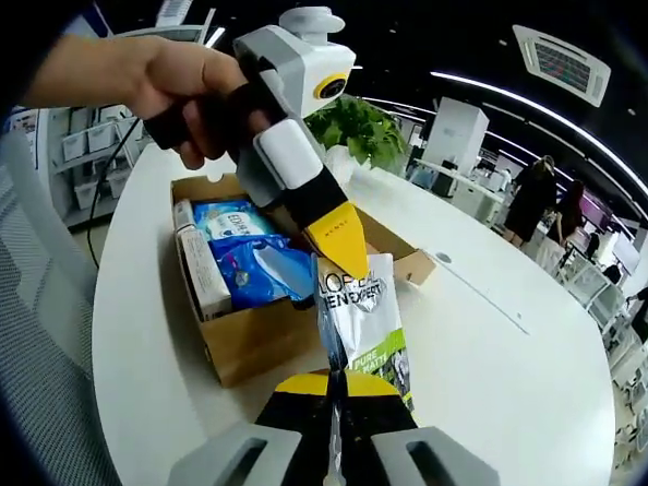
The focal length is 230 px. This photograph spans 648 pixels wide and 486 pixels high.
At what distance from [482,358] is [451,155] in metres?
5.61

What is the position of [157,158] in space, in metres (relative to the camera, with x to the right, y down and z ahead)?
(-0.681, -0.358, 0.718)

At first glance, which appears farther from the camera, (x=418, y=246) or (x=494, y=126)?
(x=494, y=126)

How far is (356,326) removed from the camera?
12.0cm

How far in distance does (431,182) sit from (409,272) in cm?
441.0

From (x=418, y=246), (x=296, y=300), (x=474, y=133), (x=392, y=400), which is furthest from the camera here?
(x=474, y=133)

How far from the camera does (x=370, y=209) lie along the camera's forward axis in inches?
23.41

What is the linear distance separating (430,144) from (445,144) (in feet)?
1.33

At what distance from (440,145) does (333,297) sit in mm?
5879

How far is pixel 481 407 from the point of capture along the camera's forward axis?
162 mm

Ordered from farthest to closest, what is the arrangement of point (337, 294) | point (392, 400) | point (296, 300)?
1. point (296, 300)
2. point (337, 294)
3. point (392, 400)

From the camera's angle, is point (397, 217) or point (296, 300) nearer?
point (296, 300)

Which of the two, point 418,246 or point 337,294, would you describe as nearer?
point 337,294

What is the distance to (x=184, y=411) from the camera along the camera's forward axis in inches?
4.90

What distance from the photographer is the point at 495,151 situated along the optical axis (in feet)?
15.92

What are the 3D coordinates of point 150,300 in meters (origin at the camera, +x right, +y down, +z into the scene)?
(-0.205, 0.062, 0.208)

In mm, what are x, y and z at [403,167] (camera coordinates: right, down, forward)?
(1765, -1737, 4830)

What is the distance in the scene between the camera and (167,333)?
0.18 m

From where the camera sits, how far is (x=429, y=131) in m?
5.05

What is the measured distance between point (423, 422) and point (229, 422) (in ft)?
0.57

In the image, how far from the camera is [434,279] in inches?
14.70

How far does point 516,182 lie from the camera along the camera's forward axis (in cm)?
195.7

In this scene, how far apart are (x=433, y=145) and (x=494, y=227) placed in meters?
3.28
